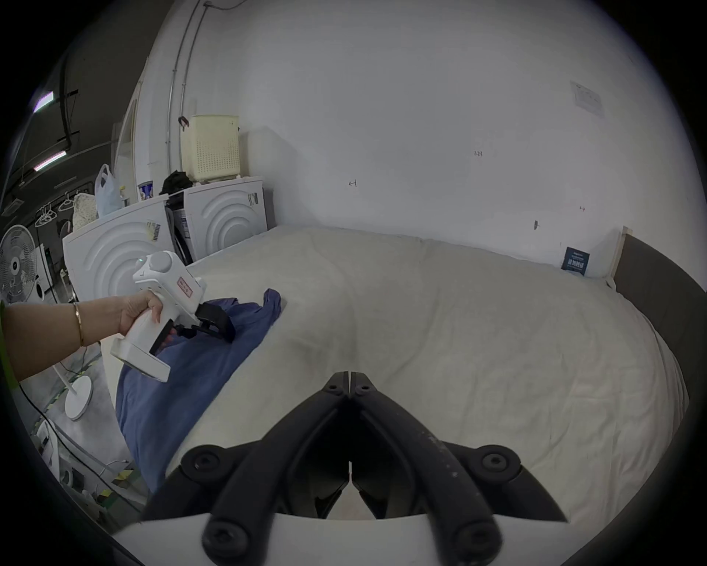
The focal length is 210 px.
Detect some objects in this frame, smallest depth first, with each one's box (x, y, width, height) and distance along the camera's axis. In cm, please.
- cream plastic basket: [180, 115, 60, 67], 92.9 cm
- white washing machine: [184, 177, 83, 84], 95.1 cm

